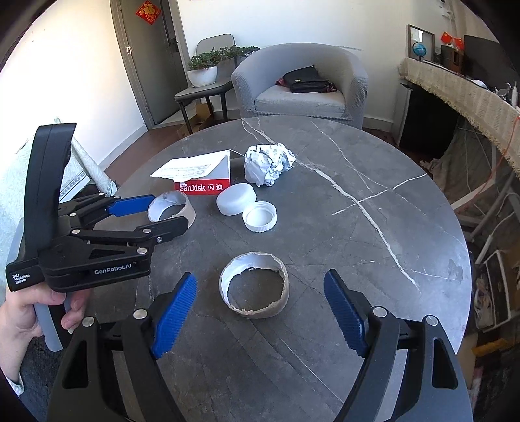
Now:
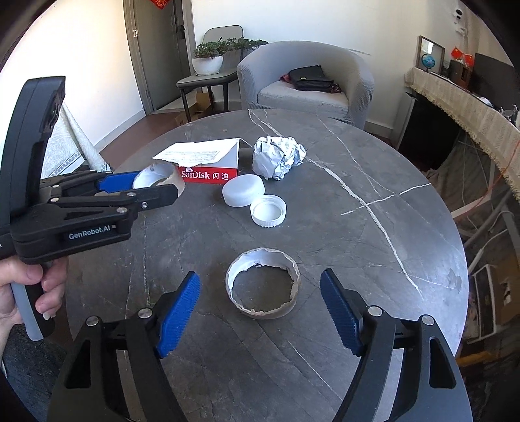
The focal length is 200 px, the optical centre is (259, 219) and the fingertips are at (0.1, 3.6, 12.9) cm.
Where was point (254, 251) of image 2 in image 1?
[245, 255]
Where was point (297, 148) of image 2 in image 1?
[285, 153]
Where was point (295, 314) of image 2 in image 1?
[287, 313]
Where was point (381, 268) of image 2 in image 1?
[374, 265]
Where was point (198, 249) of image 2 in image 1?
[196, 257]
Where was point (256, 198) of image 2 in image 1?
[248, 205]
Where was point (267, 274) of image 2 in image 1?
[260, 276]
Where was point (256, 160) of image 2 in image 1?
[247, 169]
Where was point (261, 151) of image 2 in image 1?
[251, 160]
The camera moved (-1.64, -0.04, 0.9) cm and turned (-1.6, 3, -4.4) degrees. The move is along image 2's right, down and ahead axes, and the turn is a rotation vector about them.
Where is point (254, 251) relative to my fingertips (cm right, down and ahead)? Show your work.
Match in image 1: (245, 255)
Lens distortion: small
Corrected for the turn = (245, 255) rotated by (1.6, -3, 4.4) degrees = (232, 248)
Parallax in x = 232 − 254 = -22 px
Pixels from centre = 232 − 259 = -27 px
Depth = (focal length × move right − pixels from centre × move ahead) / parallax = (200 × (-1.64) − (-27) × 0.9) / (-22) = (-328 − (-24.3)) / (-22) = -303.7 / (-22) = 13.8 cm
Right of the camera = (x − centre x) × depth / focal length = (254 − 259) × 13.8 / 200 = -0.3 cm
Down from the camera = (y − centre y) × depth / focal length = (251 − 219) × 13.8 / 200 = 2.2 cm
Offset = (right, down, depth) − fingertips = (-0.3, 2.2, 13.8) − (0.1, 3.6, 12.9) = (-0.4, -1.4, 0.9) cm
Between the fingers? maybe
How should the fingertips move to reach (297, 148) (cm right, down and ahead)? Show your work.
Match in image 1: (285, 153)
Lens distortion: small
Corrected for the turn = (285, 153) rotated by (1.6, -3, 4.4) degrees = (280, 149)
Parallax in x = 280 − 297 = -17 px
Pixels from centre = 280 − 259 = 21 px
Depth = (focal length × move right − pixels from centre × move ahead) / parallax = (200 × (-1.64) − 21 × 0.9) / (-17) = (-328 − 18.9) / (-17) = -346.9 / (-17) = 20.4 cm
Right of the camera ≈ 4.1 cm
Down from the camera ≈ -7.6 cm
Offset = (right, down, depth) − fingertips = (4.1, -7.6, 20.4) − (0.1, 3.6, 12.9) = (4.0, -11.2, 7.5) cm
Between the fingers? no
